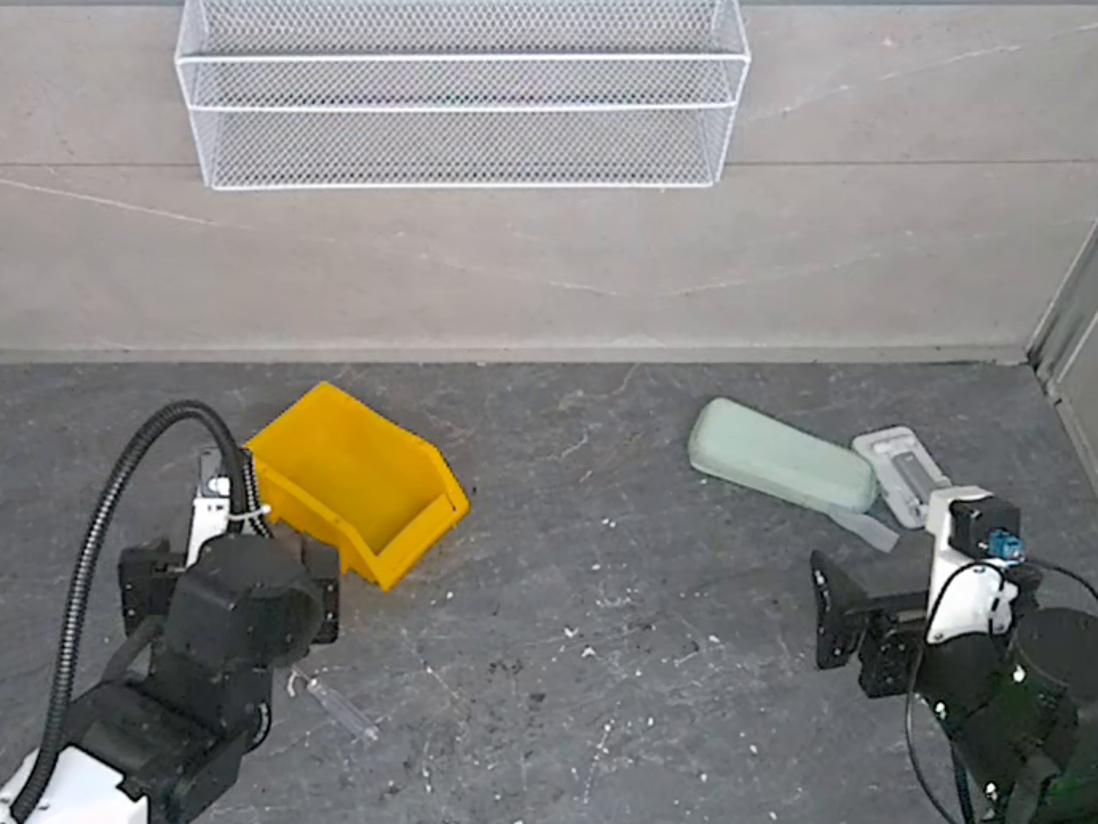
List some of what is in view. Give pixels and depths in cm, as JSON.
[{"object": "white wire mesh basket", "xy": [267, 101], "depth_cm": 95.8}]
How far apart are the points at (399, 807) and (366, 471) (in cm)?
32.7
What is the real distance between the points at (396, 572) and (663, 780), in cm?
28.5
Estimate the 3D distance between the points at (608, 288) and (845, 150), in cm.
26.3
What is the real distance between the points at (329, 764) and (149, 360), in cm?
51.7
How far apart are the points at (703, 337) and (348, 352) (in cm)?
38.4
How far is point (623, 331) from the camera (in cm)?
126.1
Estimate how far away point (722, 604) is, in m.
1.04
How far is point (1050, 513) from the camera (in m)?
1.11
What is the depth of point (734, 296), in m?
1.21
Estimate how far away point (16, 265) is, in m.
1.17
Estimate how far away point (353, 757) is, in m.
0.95
